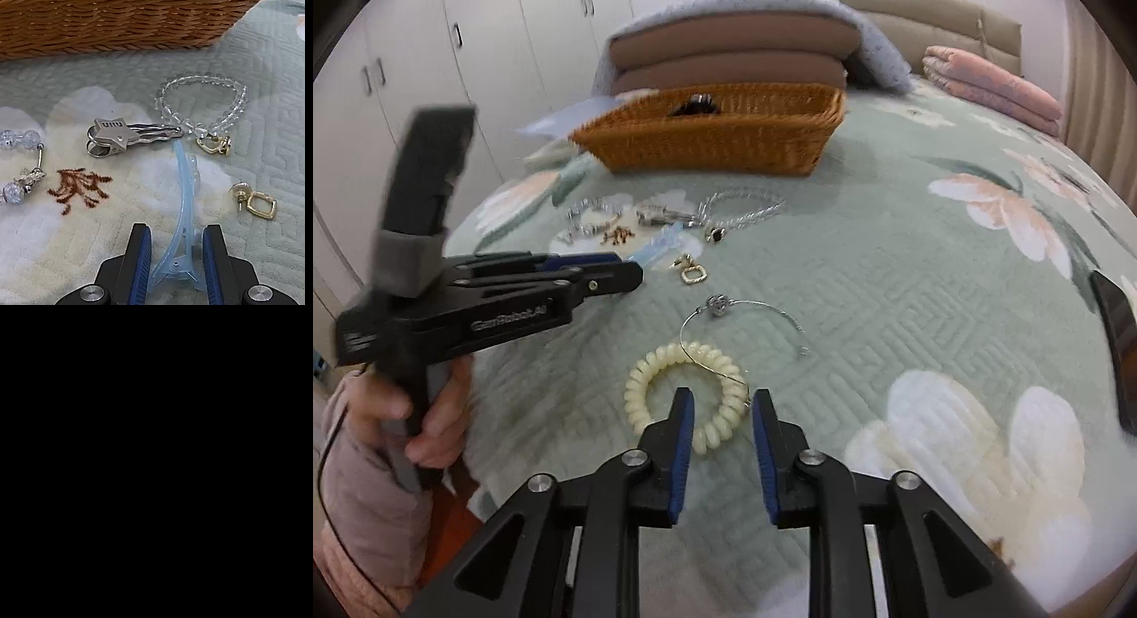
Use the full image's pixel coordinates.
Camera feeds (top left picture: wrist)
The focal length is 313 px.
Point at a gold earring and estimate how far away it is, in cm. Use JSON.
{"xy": [256, 204], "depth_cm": 14.8}
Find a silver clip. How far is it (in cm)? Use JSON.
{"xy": [124, 136], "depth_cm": 15.1}
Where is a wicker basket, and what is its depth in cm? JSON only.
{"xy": [64, 29], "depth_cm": 18.1}
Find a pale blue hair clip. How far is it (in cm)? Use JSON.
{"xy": [185, 190], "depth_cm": 14.6}
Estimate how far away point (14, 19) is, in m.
0.156
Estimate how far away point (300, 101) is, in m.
0.219
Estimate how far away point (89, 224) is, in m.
0.124
